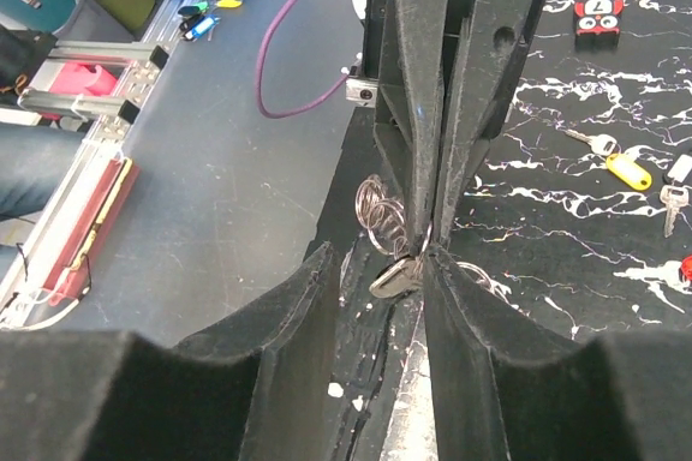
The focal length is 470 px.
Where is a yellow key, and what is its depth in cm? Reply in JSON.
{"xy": [620, 163], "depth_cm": 48.5}
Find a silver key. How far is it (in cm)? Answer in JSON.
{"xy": [674, 198], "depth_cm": 45.8}
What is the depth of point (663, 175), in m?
0.469
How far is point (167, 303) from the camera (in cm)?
58.6
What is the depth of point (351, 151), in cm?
59.6
